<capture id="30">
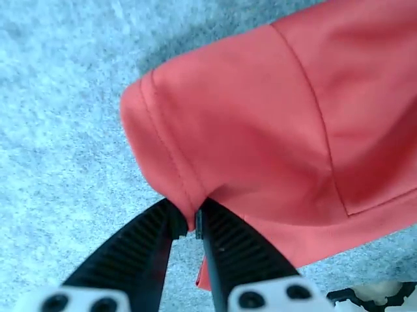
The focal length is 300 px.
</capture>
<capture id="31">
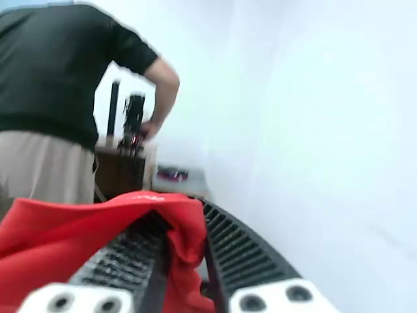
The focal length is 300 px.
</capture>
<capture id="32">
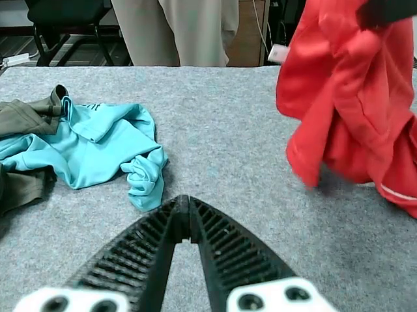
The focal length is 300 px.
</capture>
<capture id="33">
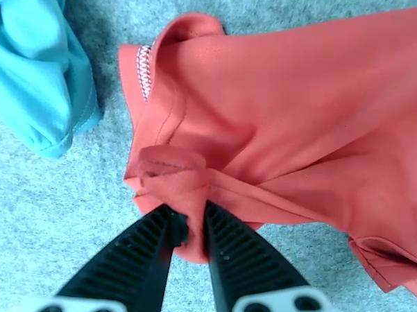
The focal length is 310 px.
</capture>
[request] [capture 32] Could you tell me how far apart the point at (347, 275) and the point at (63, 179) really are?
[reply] 37.2 cm
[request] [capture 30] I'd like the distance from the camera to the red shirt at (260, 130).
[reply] 12.7 cm
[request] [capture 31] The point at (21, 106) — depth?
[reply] 66.0 cm
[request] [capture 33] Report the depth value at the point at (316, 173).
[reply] 17.7 cm
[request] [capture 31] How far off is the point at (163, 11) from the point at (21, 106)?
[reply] 97.9 cm
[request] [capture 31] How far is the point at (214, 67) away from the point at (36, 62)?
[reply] 93.7 cm
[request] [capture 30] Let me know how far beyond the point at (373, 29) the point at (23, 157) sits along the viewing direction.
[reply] 5.4 cm
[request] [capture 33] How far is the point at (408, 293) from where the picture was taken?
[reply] 25.9 cm
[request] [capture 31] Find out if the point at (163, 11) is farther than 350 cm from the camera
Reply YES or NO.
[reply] NO
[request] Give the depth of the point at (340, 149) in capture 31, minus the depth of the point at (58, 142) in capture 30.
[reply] 74.8 cm
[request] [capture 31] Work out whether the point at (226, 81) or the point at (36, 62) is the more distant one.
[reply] The point at (226, 81)
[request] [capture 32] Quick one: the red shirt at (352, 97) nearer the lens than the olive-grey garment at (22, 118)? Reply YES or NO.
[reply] YES
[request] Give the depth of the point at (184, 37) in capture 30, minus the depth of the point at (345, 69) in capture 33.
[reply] -2.3 cm
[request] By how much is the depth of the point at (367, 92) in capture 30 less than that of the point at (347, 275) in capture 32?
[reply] 18.4 cm
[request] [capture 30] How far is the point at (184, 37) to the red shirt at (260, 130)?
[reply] 5.2 cm
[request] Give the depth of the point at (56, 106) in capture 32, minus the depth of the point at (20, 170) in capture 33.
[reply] 26.3 cm
